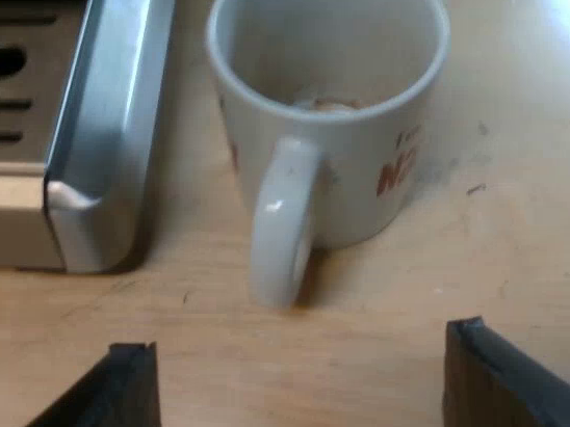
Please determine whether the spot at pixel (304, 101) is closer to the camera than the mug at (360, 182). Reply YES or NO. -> NO
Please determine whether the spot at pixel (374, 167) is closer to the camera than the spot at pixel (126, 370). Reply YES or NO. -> NO
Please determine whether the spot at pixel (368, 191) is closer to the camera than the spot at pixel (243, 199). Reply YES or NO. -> YES
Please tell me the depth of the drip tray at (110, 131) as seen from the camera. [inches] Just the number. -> 10
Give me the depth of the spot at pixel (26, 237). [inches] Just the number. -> 10
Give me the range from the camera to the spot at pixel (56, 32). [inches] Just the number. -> 11
